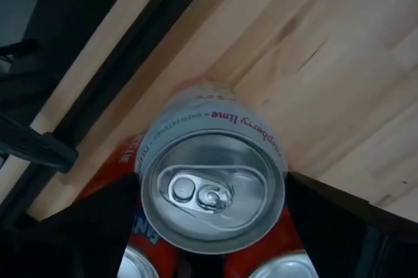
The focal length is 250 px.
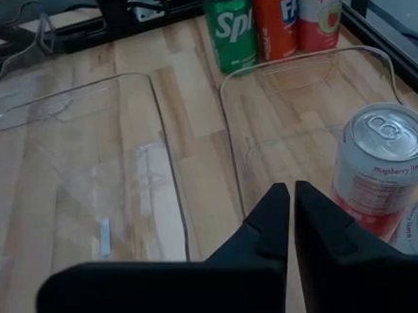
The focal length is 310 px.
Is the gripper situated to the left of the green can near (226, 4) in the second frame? nope
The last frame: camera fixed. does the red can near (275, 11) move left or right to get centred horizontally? left
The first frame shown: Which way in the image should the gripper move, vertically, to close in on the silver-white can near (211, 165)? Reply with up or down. up
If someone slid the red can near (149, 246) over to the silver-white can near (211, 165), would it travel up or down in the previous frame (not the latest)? up
